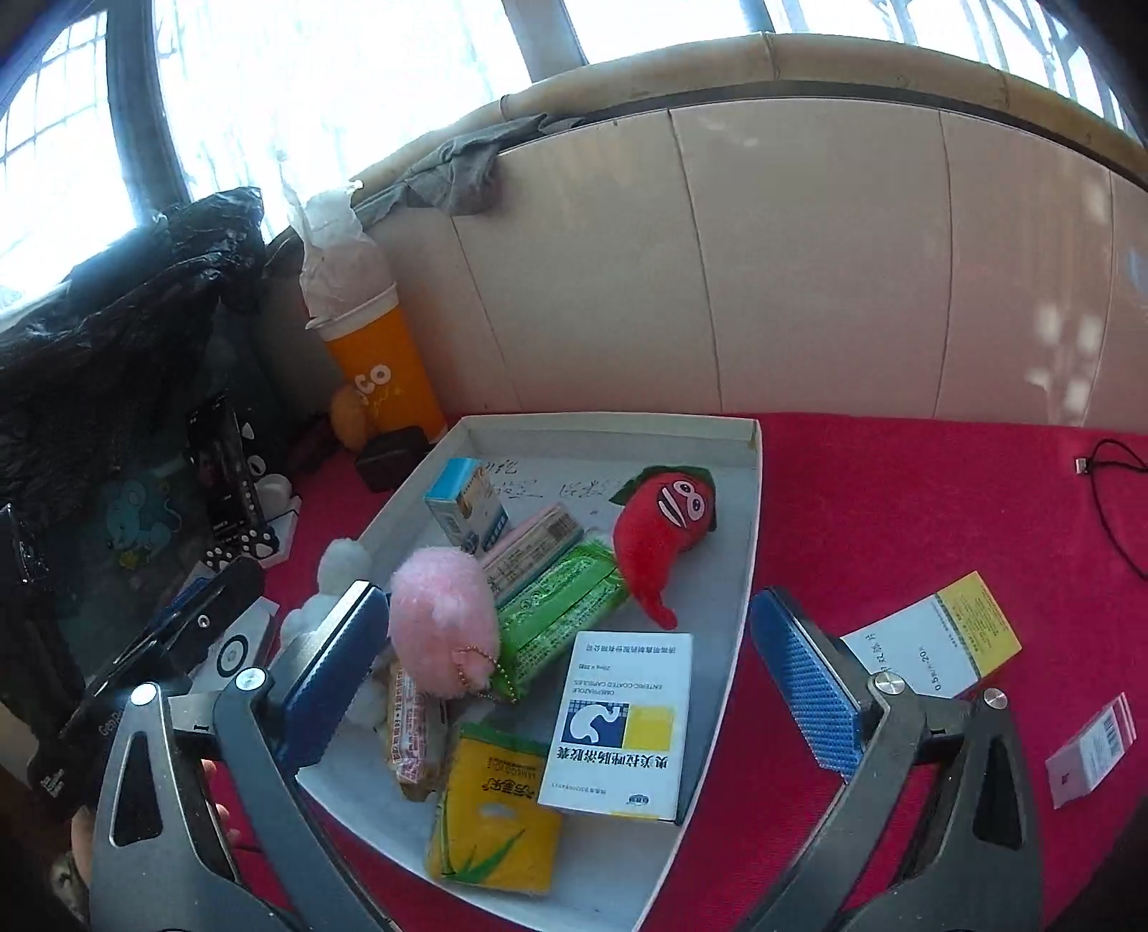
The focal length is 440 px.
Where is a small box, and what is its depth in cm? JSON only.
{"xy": [468, 509], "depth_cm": 26.1}
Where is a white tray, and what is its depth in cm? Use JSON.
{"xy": [564, 461], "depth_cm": 36.2}
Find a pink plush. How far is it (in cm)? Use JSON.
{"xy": [444, 622], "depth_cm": 16.1}
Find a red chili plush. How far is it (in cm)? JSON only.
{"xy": [667, 512], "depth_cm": 21.4}
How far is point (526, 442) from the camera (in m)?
0.372
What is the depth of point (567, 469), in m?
0.354
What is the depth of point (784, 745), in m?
0.157
